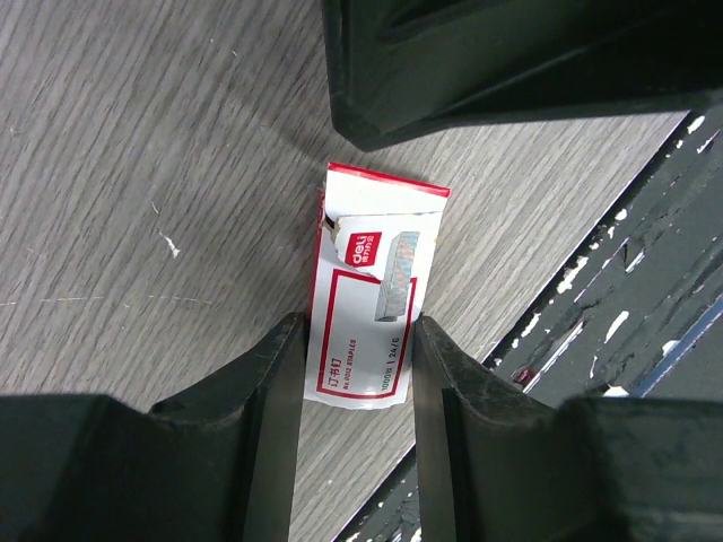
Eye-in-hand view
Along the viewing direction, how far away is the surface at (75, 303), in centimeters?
14.0 cm
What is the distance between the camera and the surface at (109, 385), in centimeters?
15.1 cm
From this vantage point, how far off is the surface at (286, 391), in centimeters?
10.4 cm
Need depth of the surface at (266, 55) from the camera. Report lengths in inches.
4.9 in
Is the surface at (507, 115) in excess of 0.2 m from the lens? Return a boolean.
false
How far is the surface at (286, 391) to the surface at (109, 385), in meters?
0.084 m
